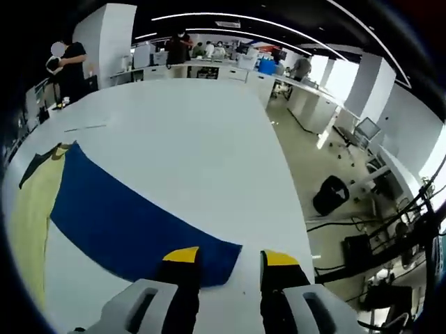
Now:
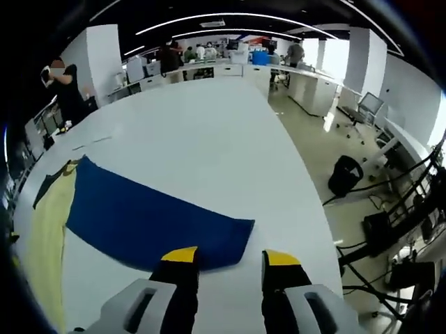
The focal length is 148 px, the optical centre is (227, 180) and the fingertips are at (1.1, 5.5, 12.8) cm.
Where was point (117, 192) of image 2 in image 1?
[105, 191]
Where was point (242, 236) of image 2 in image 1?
[230, 257]
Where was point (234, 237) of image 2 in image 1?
[222, 259]
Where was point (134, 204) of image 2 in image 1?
[122, 209]
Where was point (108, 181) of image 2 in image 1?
[96, 176]
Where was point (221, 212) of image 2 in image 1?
[209, 232]
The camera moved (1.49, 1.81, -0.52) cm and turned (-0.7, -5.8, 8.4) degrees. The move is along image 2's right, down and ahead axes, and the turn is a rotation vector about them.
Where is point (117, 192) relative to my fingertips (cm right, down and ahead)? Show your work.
In image 1: (105, 191)
Lens distortion: too large to triangulate
Depth by eye ≈ 17.2 cm
Right of the camera ≈ -16.2 cm
Down from the camera ≈ 1.8 cm
From the fingertips = (right, down, depth) - fingertips = (-16.2, 1.8, 17.2) - (1.1, 5.5, 12.8) = (-17.3, -3.7, 4.4) cm
Between the fingers? no
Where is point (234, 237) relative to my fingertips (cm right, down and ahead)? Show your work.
In image 1: (222, 259)
Lens distortion: too large to triangulate
Depth by eye ≈ 13.7 cm
Right of the camera ≈ 0.6 cm
Down from the camera ≈ 5.7 cm
From the fingertips = (right, down, depth) - fingertips = (0.6, 5.7, 13.7) - (1.1, 5.5, 12.8) = (-0.5, 0.2, 0.9) cm
Between the fingers? maybe
